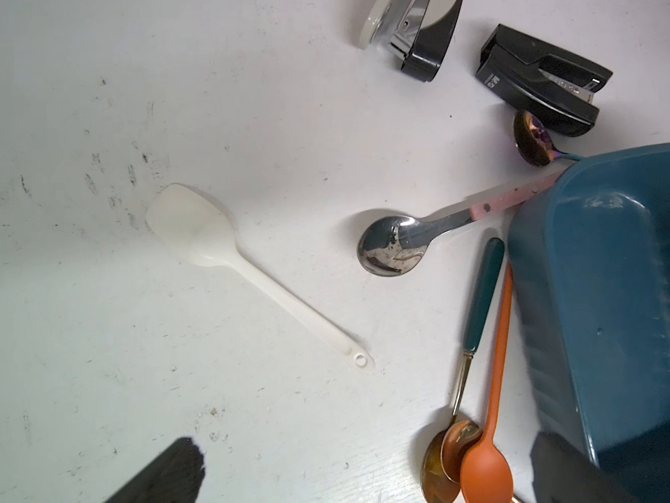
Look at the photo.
| sideways move to the white plastic spoon located at <197, 229> | left by 12.0cm |
| the pink-handled steel spoon located at <389, 246> left/right of gripper | right |
| forward gap from the jaw tips along the gripper's pointing direction to the white plastic spoon located at <197, 229> | 15.7cm |
